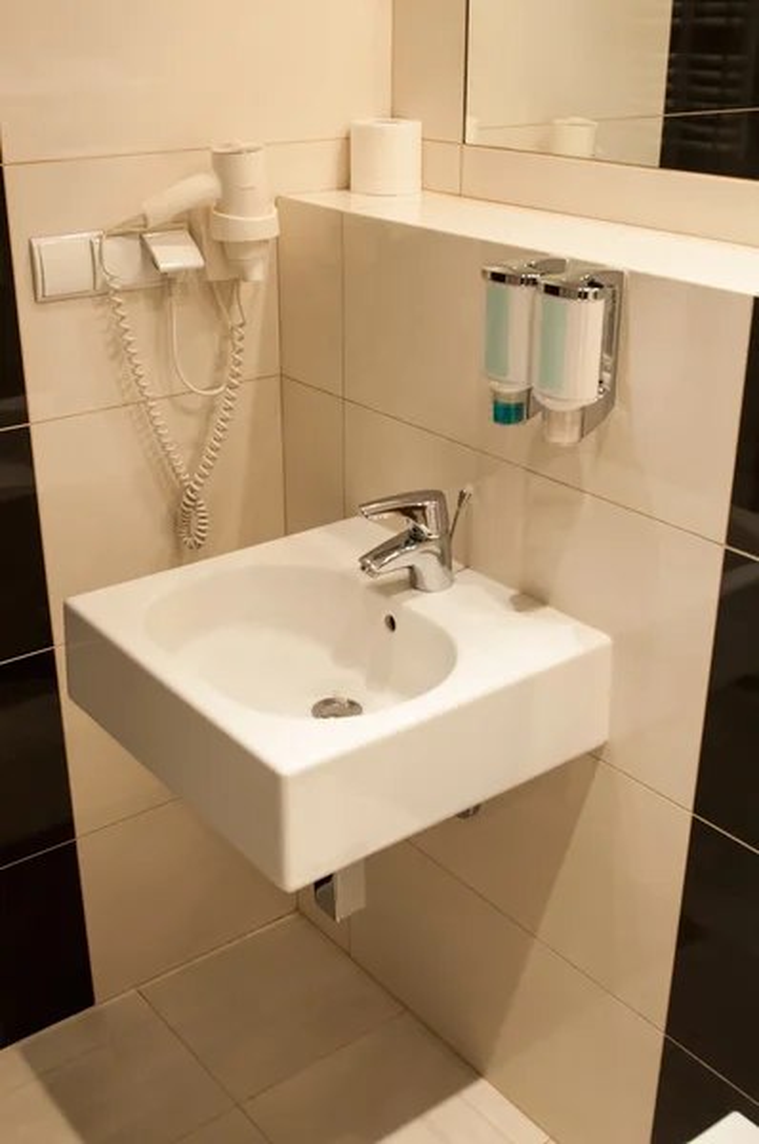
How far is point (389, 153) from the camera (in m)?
1.88
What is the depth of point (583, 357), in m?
1.38
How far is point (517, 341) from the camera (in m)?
1.44
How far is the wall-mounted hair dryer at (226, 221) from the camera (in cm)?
174.5
